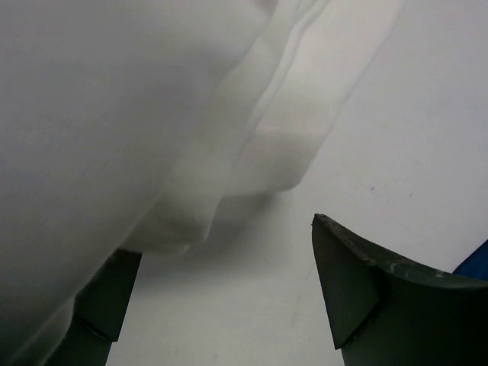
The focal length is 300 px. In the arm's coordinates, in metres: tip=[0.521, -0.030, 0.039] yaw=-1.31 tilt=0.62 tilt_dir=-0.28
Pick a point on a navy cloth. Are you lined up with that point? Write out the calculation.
Navy cloth: at (473, 267)
Where the gripper would land if lowered straight down: (215, 203)
Offset right in the image ≈ 0.249 m
Offset up in the image ≈ -0.104 m
Image right, in the arm's axes = (cos(yaw), sin(yaw)) = (cos(-1.31), sin(-1.31)) = (0.258, -0.966)
Image up, in the arm's axes = (-sin(yaw), cos(yaw)) = (0.966, 0.258)
Move = offset right × image right + offset up × image up = 0.249 × (0.258, -0.966) + (-0.104) × (0.966, 0.258) = (-0.036, -0.267) m
Target = tip + move = (0.521, -0.030) + (-0.036, -0.267) = (0.485, -0.297) m
Distance to move = √((-0.036)² + (-0.267)²) = 0.269 m
Lined up (within 0.02 m)? 0.269 ≥ 0.02, so no
